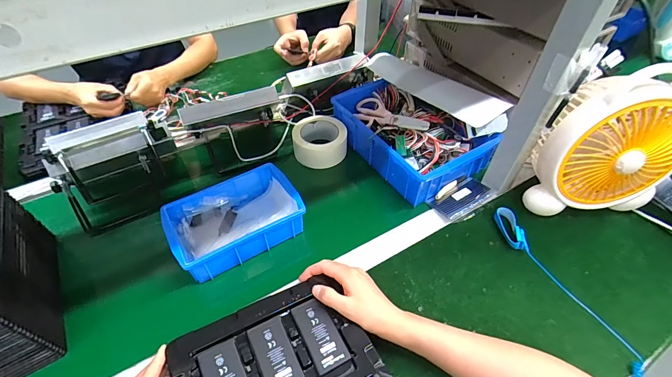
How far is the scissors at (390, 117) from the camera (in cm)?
67.0
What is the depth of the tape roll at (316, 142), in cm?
70.5
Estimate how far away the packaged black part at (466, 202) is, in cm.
60.9
